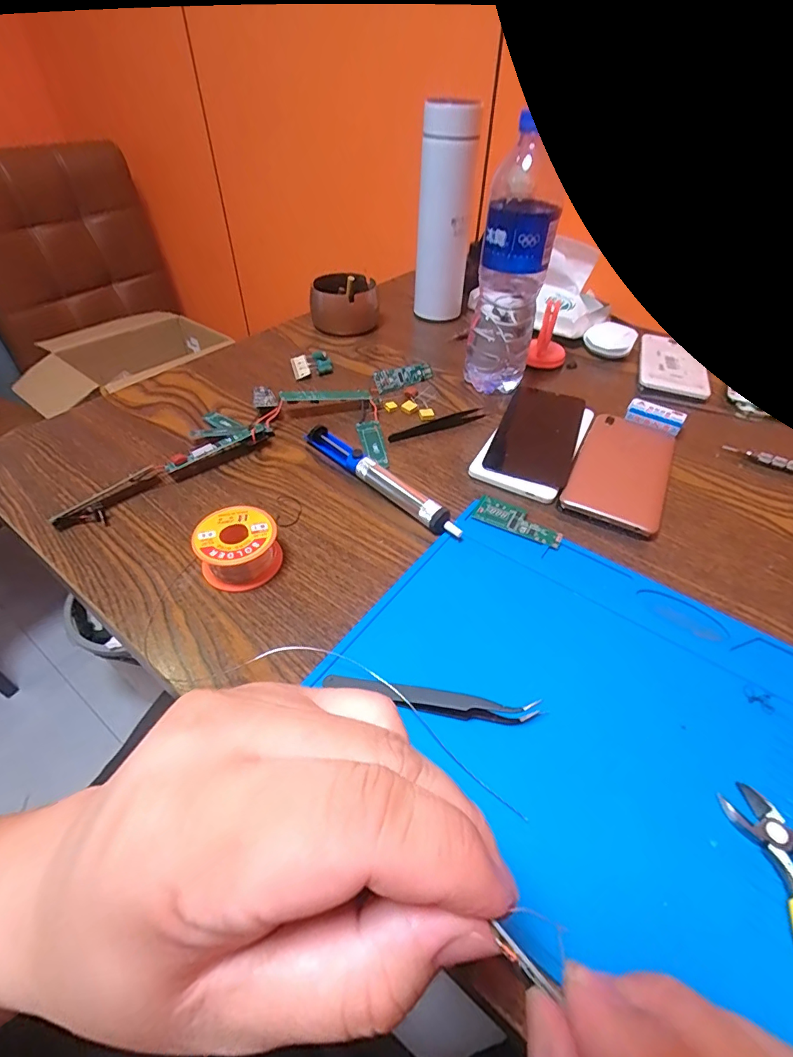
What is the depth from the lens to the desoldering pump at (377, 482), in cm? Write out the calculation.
Opposite edges: (310, 430), (462, 537)
True size across the view: about 15.3 cm
Apparent size = sqrt((462 - 310)^2 + (537 - 430)^2) = 186 px
Focal length: about 470 px
Depth = focal length * true size / apparent size = 470 * 15.3 / 186 = 38.7 cm
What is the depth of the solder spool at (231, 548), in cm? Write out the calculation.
Opposite edges: (191, 547), (281, 548)
True size across the view: about 6.2 cm
Apparent size = sqrt((281 - 191)^2 + (548 - 547)^2) = 90 px
Depth = focal length * true size / apparent size = 470 * 6.2 / 90 = 32.4 cm
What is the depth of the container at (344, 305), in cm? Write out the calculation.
Opposite edges: (309, 305), (379, 305)
True size across the view: about 9.1 cm
Apparent size = 379 - 309 = 70 px
Depth = focal length * true size / apparent size = 470 * 9.1 / 70 = 61.1 cm
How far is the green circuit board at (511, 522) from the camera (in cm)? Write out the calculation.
Opposite edges: (475, 506), (562, 538)
True size across the view: about 7.2 cm
Apparent size = sqrt((562 - 475)^2 + (538 - 506)^2) = 93 px
Depth = focal length * true size / apparent size = 470 * 7.2 / 93 = 36.4 cm
